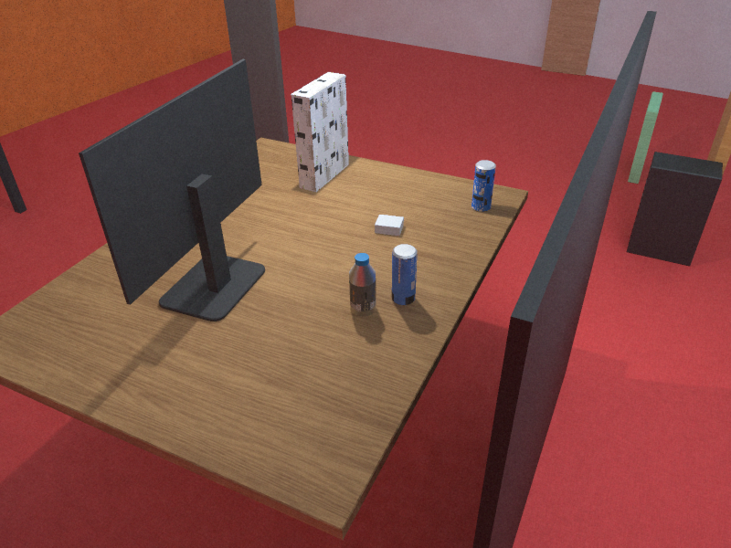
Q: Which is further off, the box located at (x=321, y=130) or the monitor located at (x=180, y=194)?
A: the box
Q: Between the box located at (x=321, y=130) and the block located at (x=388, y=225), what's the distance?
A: about 0.36 m
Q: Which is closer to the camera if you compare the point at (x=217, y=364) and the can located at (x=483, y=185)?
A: the point at (x=217, y=364)
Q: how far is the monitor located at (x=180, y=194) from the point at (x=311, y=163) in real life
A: about 0.57 m
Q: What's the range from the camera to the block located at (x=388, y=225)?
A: about 1.58 m
